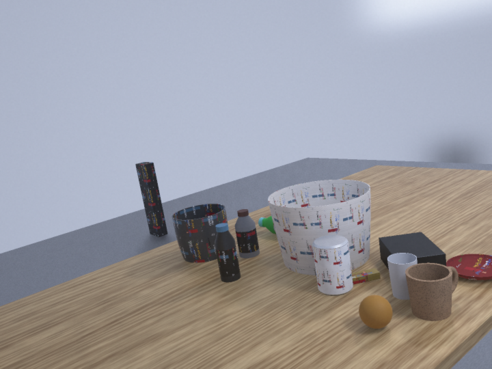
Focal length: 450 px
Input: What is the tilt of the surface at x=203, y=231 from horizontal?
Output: Around 89°
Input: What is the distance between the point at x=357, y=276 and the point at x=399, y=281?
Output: Around 118 mm
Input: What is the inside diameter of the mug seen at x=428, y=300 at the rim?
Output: Around 69 mm
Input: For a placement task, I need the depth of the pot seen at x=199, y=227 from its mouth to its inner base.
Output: Around 121 mm
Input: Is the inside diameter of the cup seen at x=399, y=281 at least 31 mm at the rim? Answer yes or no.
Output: Yes
